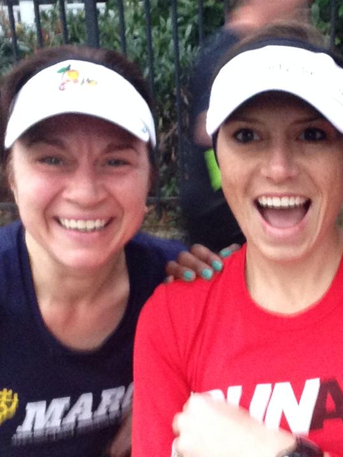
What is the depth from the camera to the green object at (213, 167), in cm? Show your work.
Edges: (208, 148), (218, 190)
Real span across the line of sight ≈ 5.9 cm
Span in the image = √((218 − 208)² + (190 − 148)²) = 43 px
Focal length ≈ 560 px
Distance from the camera = focal length × real span ÷ span in the image = 560 × 5.9 ÷ 43 = 76.8 cm
